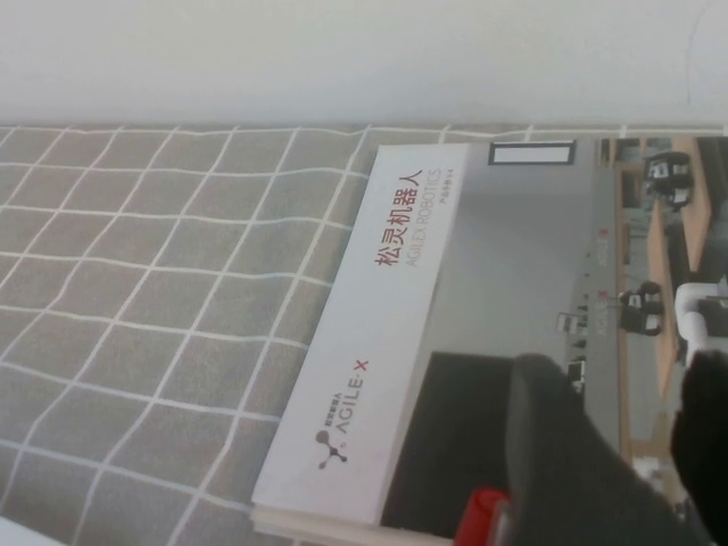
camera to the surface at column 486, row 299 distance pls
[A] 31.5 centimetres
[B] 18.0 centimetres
[A]
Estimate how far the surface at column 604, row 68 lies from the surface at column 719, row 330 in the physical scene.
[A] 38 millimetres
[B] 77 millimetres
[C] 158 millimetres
[C]
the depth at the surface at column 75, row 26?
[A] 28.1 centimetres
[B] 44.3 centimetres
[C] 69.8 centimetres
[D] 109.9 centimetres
[B]
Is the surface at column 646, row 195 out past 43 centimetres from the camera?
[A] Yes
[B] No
[B]
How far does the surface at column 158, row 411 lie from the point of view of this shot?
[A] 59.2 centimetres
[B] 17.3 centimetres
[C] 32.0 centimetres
[C]
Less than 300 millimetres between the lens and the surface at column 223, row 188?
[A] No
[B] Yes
[A]
